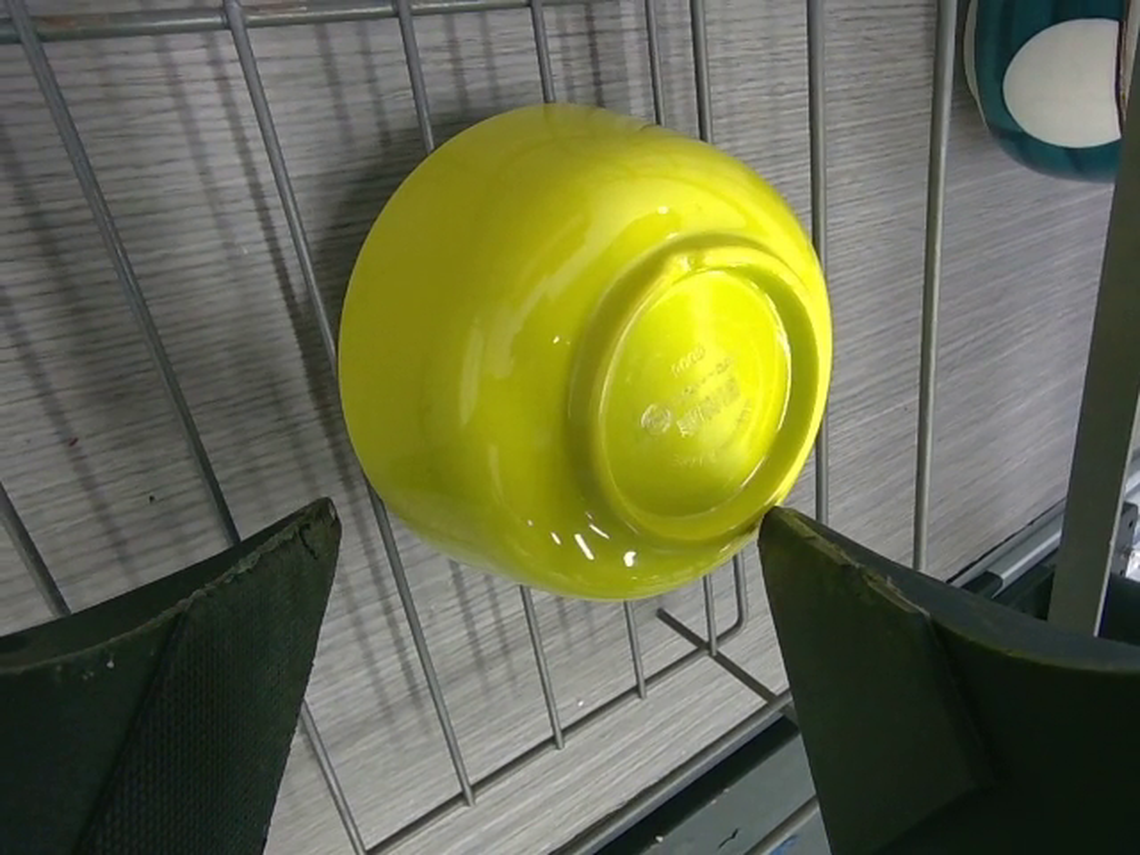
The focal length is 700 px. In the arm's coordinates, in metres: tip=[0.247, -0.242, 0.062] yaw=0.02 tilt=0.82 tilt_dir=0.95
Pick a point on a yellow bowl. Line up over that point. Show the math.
Yellow bowl: at (588, 321)
Going straight down, the gripper lands at: (556, 516)
Error right in the picture ≈ -0.007 m (measured parallel to the ground, though from here the point appears right of the landing spot)
Error up in the picture ≈ 0.043 m
Picture right, in the arm's axes = (cos(yaw), sin(yaw)) = (cos(0.02), sin(0.02)) = (1.000, 0.020)
Picture up, in the arm's axes = (-sin(yaw), cos(yaw)) = (-0.020, 1.000)
Move = error right × picture right + error up × picture up = -0.007 × (1.000, 0.020) + 0.043 × (-0.020, 1.000) = (-0.008, 0.043) m
Goal = tip + move = (0.247, -0.242) + (-0.008, 0.043) = (0.239, -0.199) m
Distance to move = √((-0.008)² + 0.043²) = 0.044 m
Lined up to begin with (within 0.02 m)? 0.044 ≥ 0.02, so no
